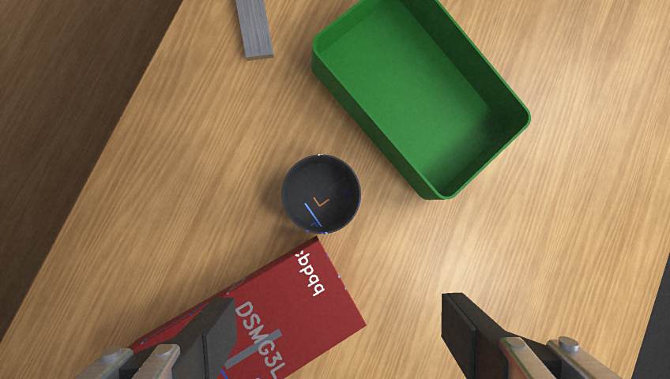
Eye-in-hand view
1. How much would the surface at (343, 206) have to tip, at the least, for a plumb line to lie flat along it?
89 deg.
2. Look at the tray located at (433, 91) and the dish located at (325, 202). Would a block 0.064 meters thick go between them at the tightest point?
No.
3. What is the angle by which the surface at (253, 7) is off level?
0 deg.
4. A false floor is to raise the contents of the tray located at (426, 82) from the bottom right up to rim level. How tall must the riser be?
0.030 meters.
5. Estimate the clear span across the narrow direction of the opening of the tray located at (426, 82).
0.104 meters.
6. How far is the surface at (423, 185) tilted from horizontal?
89 deg.
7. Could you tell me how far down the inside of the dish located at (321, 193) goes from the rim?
0.022 meters.
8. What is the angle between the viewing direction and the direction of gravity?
8 deg.
